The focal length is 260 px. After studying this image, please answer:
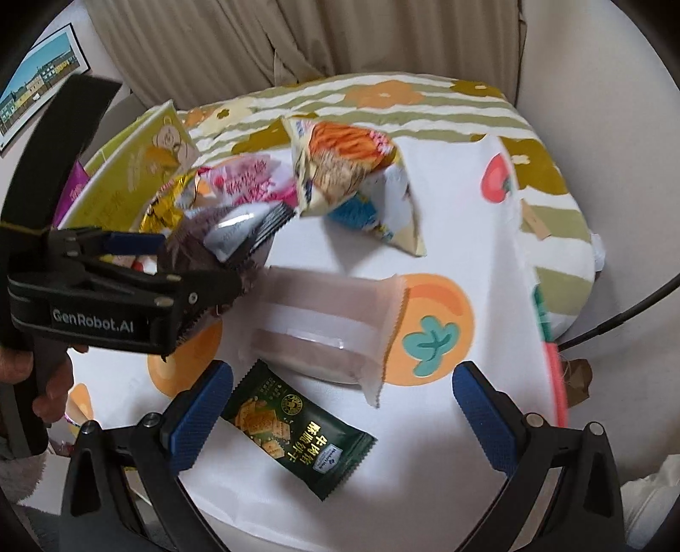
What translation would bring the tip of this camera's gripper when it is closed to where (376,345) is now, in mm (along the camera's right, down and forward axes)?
(19, -4, 21)

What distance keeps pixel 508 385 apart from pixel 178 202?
337 mm

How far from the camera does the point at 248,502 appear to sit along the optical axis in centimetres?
12.4

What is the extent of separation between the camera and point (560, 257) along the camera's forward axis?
13.60 inches

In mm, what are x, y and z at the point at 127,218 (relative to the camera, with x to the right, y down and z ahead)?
(-268, -89, 235)

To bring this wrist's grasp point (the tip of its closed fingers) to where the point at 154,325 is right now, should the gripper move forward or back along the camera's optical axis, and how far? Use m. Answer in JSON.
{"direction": "back", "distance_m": 0.046}

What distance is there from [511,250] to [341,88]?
1007mm

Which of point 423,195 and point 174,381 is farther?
point 423,195

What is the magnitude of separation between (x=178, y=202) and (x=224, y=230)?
0.169m

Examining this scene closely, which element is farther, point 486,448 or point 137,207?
point 137,207

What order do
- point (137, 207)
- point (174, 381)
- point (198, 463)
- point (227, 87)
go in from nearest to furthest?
1. point (198, 463)
2. point (174, 381)
3. point (137, 207)
4. point (227, 87)

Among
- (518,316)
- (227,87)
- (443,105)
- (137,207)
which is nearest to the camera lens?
(518,316)

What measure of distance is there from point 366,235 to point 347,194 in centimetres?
6.0

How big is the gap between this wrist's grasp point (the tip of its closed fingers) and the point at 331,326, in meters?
0.025

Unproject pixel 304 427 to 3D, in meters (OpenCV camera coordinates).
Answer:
(-0.023, 0.086, 0.146)

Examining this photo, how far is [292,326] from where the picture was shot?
15.2 cm

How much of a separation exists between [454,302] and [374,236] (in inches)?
3.32

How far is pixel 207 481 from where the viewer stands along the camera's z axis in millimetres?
133

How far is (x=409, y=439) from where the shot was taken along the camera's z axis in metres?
0.136

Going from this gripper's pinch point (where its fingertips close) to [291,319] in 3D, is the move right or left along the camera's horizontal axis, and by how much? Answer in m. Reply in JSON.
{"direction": "left", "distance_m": 0.031}

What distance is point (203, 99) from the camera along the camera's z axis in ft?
3.660

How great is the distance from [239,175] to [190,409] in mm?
233

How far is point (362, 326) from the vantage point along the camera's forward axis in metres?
0.148

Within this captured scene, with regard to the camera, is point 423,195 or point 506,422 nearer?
point 506,422

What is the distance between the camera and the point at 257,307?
16.6 cm

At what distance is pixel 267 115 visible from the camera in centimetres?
83.0

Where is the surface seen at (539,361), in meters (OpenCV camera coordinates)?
(0.095, 0.034, 0.095)
